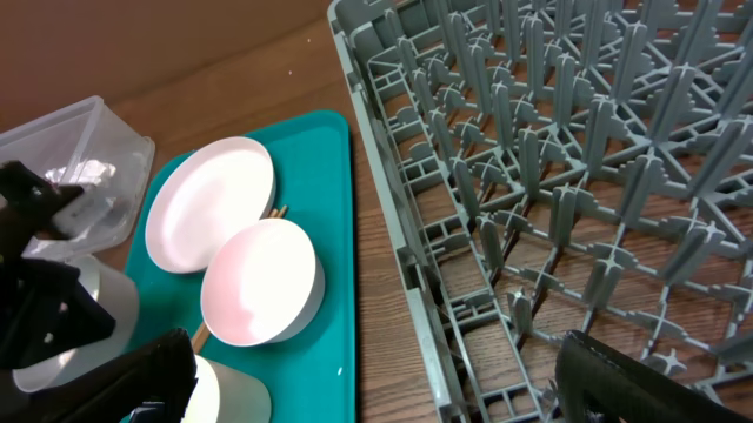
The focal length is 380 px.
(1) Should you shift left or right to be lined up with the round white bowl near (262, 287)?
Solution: left
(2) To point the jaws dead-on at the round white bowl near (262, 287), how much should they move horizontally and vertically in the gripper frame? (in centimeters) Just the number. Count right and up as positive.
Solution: (-11.1, -15.6)
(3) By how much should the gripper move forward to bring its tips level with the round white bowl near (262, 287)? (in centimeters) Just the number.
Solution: 24.0
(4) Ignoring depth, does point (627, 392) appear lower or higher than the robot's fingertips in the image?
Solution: lower
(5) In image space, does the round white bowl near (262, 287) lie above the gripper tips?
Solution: yes
